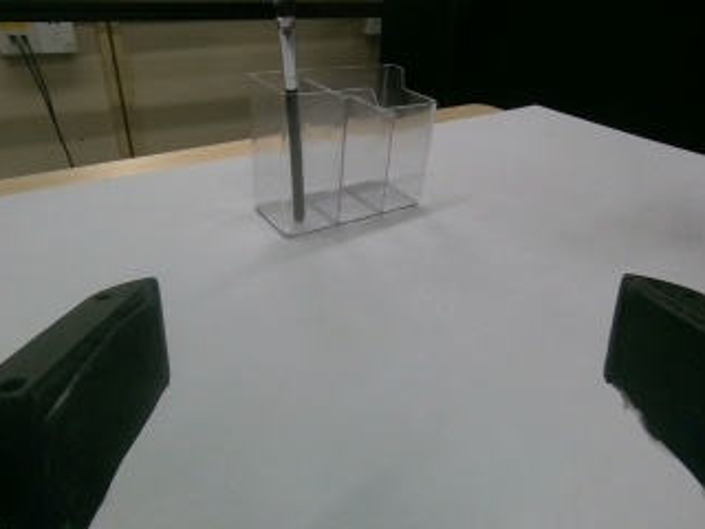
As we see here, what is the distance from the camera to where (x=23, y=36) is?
3.616 ft

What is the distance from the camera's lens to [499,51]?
52.56 inches

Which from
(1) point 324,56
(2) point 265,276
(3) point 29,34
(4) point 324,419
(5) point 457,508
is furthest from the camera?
(1) point 324,56

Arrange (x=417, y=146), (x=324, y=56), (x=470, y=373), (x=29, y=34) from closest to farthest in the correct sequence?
(x=470, y=373) < (x=417, y=146) < (x=29, y=34) < (x=324, y=56)

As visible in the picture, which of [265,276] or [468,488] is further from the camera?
[265,276]

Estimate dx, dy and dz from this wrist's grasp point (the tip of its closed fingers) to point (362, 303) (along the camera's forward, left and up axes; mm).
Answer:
(169, 2, -16)

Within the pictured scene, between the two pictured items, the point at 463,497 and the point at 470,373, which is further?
the point at 470,373

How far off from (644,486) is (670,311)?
0.571 ft

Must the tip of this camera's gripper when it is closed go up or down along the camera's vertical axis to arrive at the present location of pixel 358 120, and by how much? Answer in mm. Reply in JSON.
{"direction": "up", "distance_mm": 103}

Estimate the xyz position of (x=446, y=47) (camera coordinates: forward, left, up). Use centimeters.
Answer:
(146.9, -28.7, 66.8)

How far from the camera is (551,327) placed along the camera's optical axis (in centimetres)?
27.8

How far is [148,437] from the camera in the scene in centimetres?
19.4

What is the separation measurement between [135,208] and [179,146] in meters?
1.256

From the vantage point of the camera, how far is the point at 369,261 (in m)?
0.321

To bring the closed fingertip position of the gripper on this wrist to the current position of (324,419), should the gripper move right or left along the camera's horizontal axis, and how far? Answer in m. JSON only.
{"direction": "left", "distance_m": 0.019}

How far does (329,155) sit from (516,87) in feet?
3.865

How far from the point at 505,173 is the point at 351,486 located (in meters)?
0.376

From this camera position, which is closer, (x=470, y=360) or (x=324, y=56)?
(x=470, y=360)

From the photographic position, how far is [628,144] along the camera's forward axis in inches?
23.03

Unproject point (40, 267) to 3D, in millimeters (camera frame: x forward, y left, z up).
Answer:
(285, 191, -2)

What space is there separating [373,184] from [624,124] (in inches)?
38.62

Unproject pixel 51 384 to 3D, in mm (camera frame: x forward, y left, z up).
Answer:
(60, 39, -16)

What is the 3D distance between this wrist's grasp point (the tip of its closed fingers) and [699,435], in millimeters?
65

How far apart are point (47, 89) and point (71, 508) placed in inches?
56.59

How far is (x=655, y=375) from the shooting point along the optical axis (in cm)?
6.6

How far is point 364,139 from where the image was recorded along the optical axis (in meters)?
0.330

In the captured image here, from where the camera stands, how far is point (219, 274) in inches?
11.58
